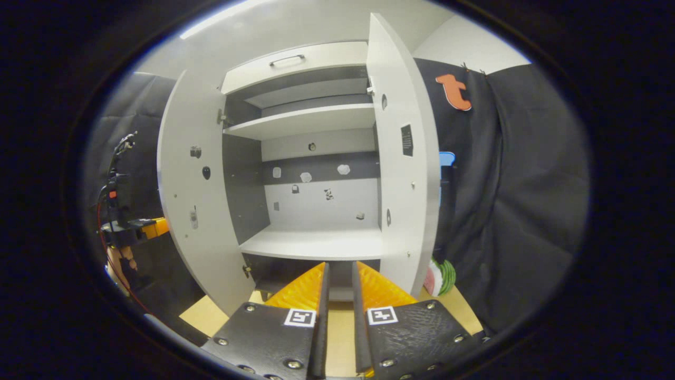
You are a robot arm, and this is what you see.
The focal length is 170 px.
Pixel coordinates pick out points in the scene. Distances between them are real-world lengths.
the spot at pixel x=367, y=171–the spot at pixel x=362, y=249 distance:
33.2cm
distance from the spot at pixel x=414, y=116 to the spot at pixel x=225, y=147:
52.5cm
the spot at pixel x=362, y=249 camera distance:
49.9cm
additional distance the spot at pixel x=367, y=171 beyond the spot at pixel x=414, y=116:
50.3cm
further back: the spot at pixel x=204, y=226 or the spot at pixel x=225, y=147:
The spot at pixel x=225, y=147
